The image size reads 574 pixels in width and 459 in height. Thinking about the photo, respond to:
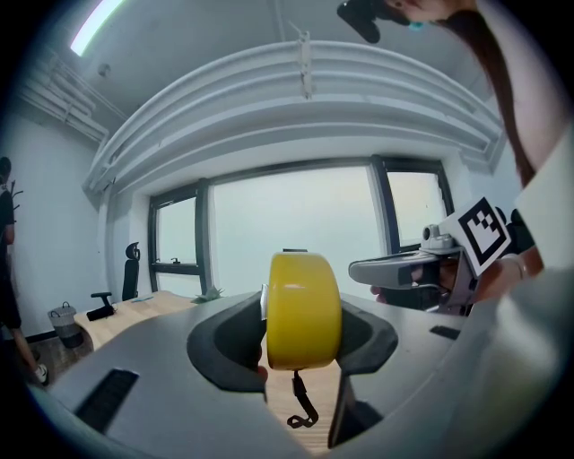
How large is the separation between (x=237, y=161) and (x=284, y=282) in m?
1.192

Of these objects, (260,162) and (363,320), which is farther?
(260,162)

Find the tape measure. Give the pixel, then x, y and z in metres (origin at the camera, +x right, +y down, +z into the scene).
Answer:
(305, 309), at (0.009, 0.051, 0.076)

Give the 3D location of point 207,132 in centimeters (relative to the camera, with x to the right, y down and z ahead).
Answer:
(-68.2, -79.7, 87.6)

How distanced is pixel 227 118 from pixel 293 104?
0.497 metres

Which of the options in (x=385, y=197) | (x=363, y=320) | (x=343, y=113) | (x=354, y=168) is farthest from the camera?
(x=354, y=168)

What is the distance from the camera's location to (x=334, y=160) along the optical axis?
1091 millimetres

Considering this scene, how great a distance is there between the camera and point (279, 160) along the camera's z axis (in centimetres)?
109.2

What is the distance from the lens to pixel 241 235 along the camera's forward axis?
3.945 feet

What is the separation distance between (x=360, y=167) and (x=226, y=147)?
3.851 feet

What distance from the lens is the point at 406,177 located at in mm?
1011

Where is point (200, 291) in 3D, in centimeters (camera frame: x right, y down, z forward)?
(-91.0, 64.5, 115.2)

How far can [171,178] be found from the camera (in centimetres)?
105.6

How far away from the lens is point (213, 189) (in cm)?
126.7

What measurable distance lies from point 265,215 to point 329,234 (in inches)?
23.00

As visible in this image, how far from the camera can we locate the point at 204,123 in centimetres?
77.0

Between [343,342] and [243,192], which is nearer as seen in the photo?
[343,342]

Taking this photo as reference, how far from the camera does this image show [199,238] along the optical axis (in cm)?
114.0
